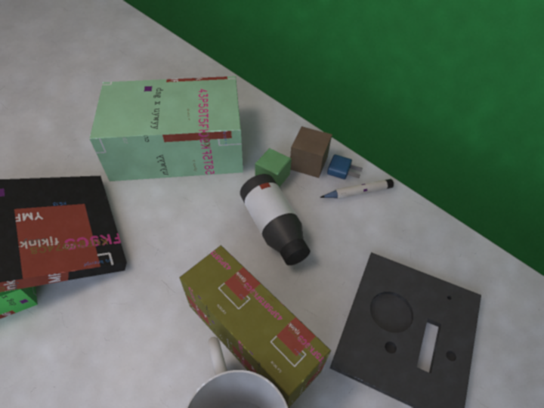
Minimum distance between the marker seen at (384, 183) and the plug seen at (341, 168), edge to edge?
1 cm
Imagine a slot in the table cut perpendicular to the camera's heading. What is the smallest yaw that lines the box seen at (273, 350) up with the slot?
45 degrees
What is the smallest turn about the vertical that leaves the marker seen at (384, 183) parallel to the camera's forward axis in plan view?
74 degrees
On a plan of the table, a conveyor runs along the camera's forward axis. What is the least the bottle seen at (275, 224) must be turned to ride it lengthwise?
27 degrees
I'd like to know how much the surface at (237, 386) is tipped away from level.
85 degrees
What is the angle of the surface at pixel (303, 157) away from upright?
0 degrees
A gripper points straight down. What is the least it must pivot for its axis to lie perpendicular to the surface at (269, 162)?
0 degrees
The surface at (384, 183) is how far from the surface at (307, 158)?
10 cm
